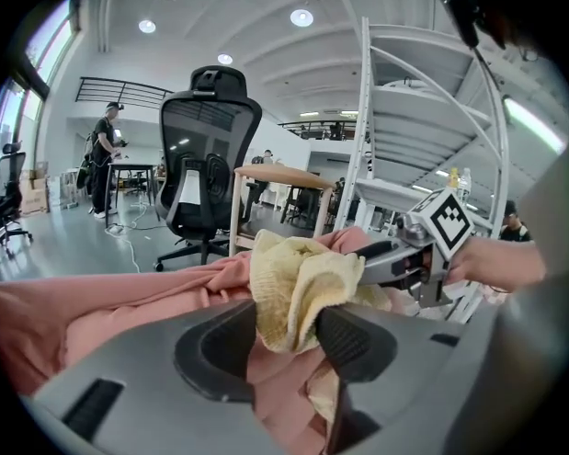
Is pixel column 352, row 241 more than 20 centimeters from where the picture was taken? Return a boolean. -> true
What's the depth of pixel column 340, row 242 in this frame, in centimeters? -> Depth: 30.2 centimeters.
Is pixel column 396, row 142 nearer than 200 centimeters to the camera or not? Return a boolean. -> true
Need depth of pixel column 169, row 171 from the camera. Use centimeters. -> It's about 56.0 centimeters away.
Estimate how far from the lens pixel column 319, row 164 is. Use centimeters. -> Roughly 550.6 centimeters.
